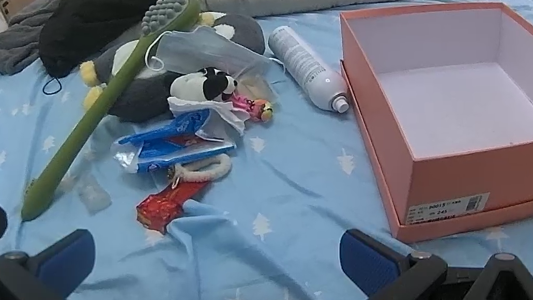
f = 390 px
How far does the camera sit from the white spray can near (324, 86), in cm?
Estimated at 53.9cm.
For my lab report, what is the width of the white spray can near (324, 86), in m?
Somewhere near 0.054m.
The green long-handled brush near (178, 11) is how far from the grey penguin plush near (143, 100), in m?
Roughly 0.156m in a straight line.
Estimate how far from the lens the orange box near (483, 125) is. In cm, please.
Roughly 45.9cm from the viewpoint.
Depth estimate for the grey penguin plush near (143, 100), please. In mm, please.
Around 588mm.
